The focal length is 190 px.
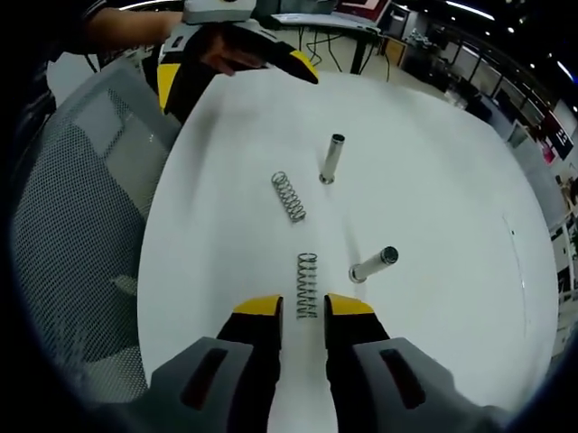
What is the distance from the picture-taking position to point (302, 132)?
239mm

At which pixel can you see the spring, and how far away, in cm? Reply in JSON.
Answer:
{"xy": [307, 284], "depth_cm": 14.4}

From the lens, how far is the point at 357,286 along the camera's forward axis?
0.476 feet

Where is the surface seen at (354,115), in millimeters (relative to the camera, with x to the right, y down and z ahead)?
(96, -162, 276)

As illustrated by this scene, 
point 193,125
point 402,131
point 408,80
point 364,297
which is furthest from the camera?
point 408,80

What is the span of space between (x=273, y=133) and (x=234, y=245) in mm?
156

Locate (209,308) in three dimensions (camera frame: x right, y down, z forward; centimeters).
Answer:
(-6.9, 7.6, 12.7)

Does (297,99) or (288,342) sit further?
(297,99)

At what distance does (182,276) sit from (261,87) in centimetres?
34.4

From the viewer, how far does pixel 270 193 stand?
18.5cm

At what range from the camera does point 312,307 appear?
0.13 m

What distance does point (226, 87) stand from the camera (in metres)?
0.31

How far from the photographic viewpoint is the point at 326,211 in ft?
0.59

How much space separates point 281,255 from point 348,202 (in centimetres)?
8.5

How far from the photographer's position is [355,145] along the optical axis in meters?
0.23

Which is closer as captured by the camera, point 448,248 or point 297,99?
point 448,248

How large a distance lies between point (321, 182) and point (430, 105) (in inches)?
18.68

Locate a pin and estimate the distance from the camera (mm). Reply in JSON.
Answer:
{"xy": [372, 264], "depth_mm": 115}

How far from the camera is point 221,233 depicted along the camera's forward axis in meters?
0.16
